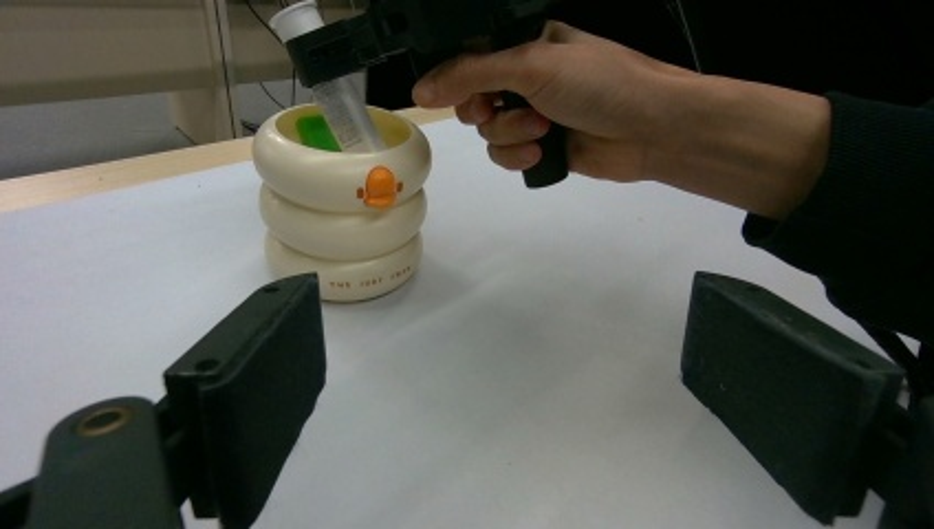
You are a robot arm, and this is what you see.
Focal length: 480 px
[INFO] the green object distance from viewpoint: 30.1 cm
